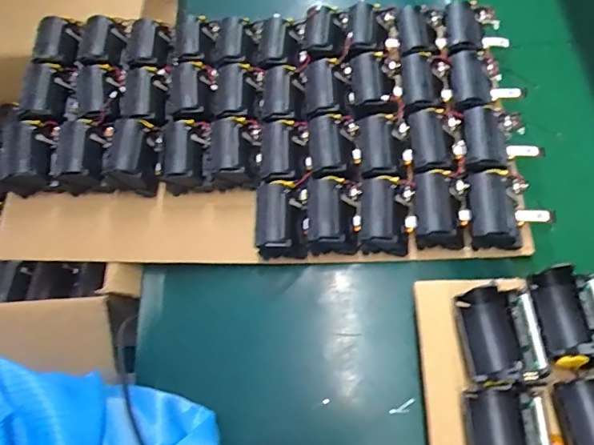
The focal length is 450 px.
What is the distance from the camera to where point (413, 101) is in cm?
46.5

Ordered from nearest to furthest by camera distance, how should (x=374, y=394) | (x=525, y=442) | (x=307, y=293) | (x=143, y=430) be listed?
1. (x=525, y=442)
2. (x=143, y=430)
3. (x=374, y=394)
4. (x=307, y=293)

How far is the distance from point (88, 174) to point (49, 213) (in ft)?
0.275

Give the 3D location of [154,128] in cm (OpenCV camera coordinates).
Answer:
(-14.8, -9.7, 47.1)

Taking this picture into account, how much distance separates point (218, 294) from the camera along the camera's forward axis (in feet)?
1.477

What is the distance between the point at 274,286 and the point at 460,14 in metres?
0.350

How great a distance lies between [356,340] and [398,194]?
14.1 cm

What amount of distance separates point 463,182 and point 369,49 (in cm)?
18.3

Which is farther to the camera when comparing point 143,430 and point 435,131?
point 435,131

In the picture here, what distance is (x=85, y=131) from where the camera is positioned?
1.530 feet

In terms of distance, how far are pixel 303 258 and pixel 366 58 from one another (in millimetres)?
226

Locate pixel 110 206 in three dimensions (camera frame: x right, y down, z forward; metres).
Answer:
(-0.198, -0.017, 0.483)

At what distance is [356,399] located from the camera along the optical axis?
0.401 metres

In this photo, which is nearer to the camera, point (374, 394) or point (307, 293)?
point (374, 394)

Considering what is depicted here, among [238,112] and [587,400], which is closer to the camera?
[587,400]

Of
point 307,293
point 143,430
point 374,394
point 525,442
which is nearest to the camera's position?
point 525,442

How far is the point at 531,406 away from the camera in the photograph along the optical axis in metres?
0.317

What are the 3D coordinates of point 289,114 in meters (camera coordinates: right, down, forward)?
(-0.008, -0.111, 0.469)

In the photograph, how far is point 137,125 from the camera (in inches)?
18.04

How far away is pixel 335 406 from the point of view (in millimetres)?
402

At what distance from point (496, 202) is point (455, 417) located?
0.614 feet

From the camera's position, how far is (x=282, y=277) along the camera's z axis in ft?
1.475

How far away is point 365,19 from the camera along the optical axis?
0.504 m
